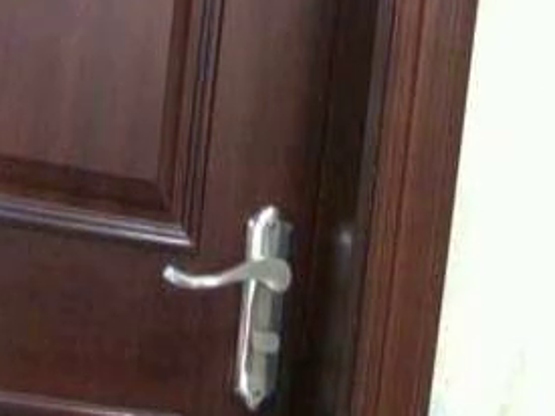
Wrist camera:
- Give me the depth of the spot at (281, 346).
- roughly 25.5 in
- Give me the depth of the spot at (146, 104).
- roughly 24.6 in
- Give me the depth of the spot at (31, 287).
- roughly 23.2 in
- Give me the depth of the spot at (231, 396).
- roughly 25.1 in
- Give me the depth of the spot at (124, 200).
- roughly 24.3 in
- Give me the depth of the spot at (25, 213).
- roughly 23.2 in
